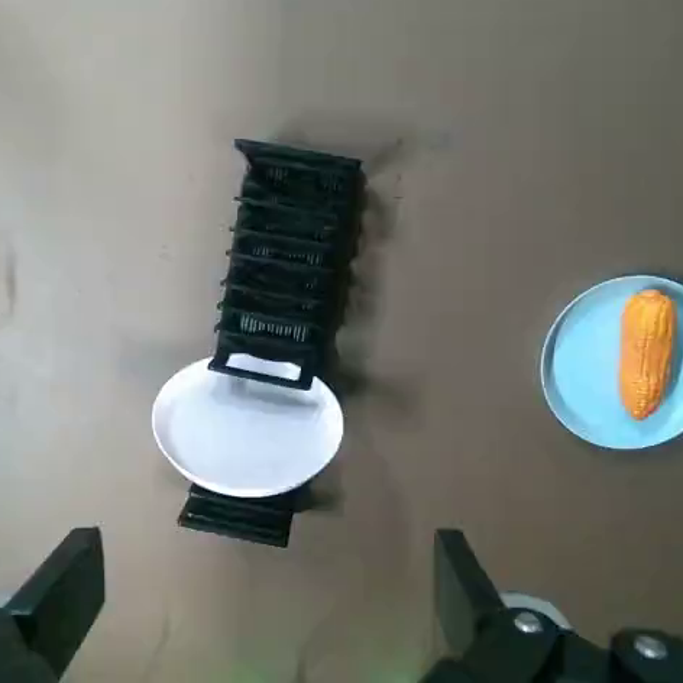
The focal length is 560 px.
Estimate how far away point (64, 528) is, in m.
0.701
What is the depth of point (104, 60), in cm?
59.5
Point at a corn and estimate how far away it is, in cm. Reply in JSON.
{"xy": [646, 349], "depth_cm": 56.4}
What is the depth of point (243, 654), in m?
0.710
